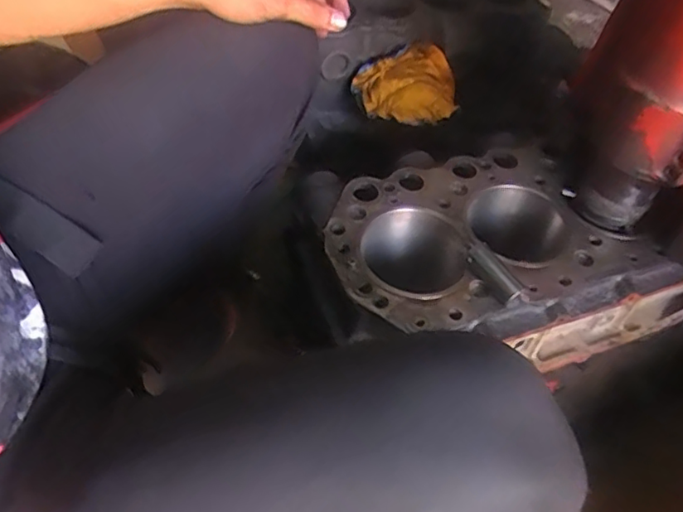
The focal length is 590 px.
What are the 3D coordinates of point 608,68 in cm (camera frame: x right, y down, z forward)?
(21.7, -15.3, 47.6)

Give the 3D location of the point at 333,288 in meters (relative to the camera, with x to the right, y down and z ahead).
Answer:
(-0.007, 0.028, 0.498)

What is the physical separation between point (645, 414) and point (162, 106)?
623 mm

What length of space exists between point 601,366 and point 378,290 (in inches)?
12.85

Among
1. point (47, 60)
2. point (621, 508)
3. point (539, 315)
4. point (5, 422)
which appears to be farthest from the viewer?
point (47, 60)

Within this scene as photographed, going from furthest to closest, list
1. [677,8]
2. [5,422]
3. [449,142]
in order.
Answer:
1. [449,142]
2. [677,8]
3. [5,422]

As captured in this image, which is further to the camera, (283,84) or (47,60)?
(47,60)

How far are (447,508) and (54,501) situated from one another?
179 millimetres

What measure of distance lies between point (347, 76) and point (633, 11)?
0.431m

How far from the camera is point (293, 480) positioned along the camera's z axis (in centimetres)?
25.4

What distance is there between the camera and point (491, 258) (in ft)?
1.610

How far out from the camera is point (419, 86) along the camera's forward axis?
0.831 metres

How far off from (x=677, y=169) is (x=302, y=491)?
0.399 meters

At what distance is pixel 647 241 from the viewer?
52.9 centimetres

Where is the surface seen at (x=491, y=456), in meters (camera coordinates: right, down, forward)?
(0.061, 0.081, 0.238)

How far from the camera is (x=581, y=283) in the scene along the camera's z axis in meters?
0.506

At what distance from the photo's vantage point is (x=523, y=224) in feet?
1.927

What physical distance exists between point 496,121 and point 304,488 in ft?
2.403

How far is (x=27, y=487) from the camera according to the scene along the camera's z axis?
28.4 centimetres

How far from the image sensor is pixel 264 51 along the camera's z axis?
48.0 cm

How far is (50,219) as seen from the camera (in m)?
0.427

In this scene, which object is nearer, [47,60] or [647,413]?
[647,413]

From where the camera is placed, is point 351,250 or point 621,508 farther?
point 621,508
